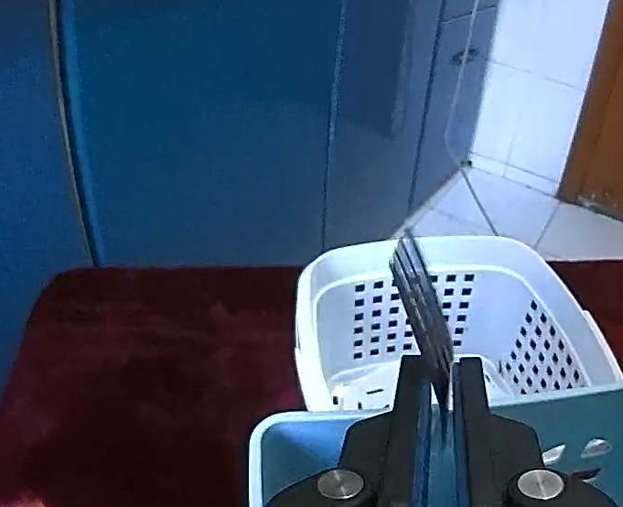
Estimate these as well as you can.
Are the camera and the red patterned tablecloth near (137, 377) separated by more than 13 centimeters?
Yep

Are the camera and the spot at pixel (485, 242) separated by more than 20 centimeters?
Yep

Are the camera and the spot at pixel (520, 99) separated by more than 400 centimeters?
Nope

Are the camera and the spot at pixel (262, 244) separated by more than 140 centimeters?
Nope

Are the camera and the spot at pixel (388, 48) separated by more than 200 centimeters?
Nope

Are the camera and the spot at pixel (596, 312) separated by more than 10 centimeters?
Yep

